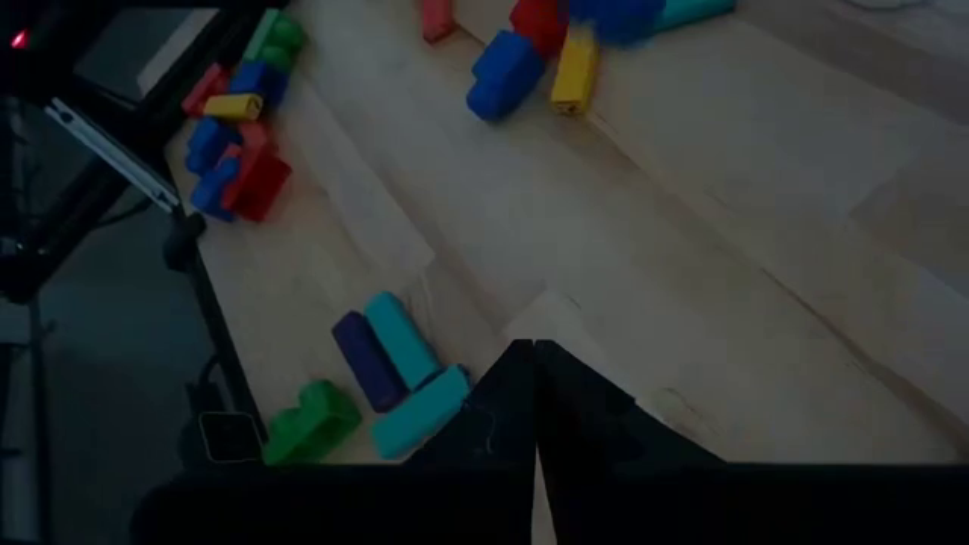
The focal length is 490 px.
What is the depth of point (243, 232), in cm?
47.5
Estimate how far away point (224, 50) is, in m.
0.564
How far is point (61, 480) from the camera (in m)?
1.906
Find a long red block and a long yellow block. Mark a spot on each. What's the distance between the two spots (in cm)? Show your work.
Long red block: pixel (214, 84), depth ≈ 52.7 cm
Long yellow block: pixel (580, 52), depth ≈ 33.8 cm
Gap across the image ≈ 36.4 cm
Depth gap = 52.7 − 33.8 = 18.9 cm
Total distance = √(gap across the image² + depth gap²) = √(36.4² + 18.9²) = 41.0 cm
